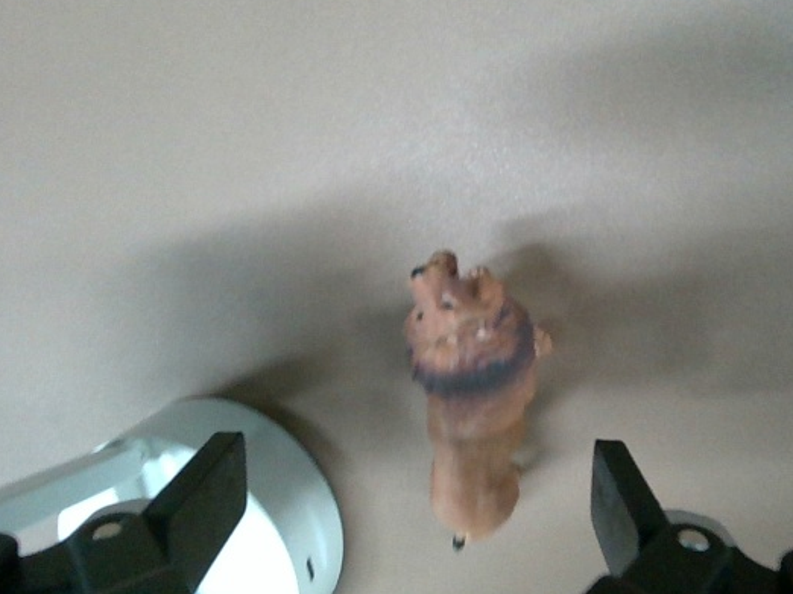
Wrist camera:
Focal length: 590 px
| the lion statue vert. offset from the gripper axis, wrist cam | Up: 19 mm |
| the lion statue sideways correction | Right: 14 mm |
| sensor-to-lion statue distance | 155 mm |
